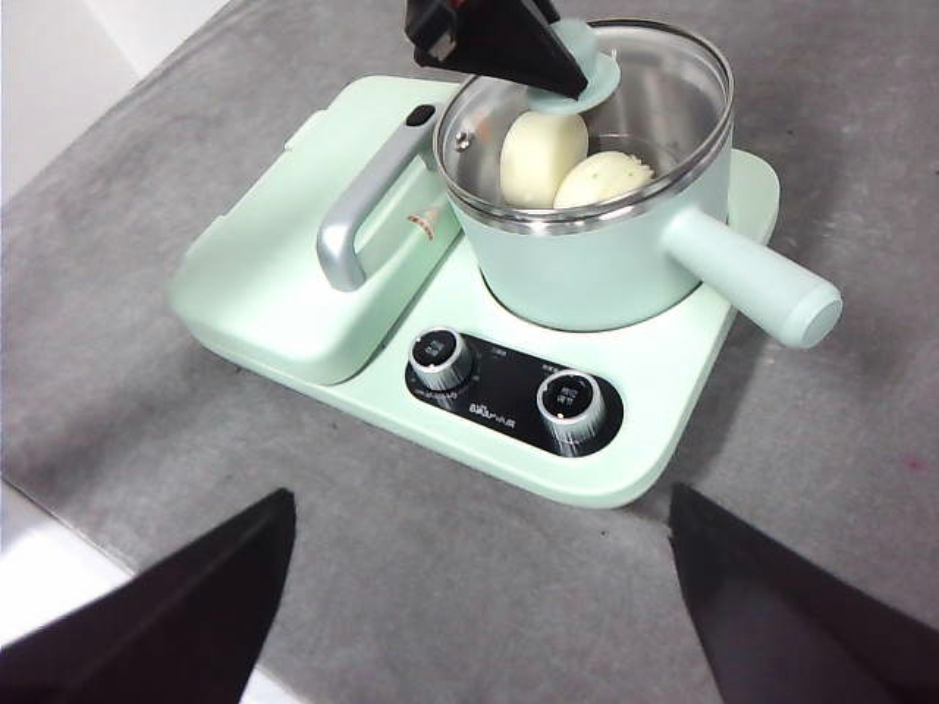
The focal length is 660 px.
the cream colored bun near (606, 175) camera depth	13.8 inches
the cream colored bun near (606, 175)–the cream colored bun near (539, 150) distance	1.7 inches
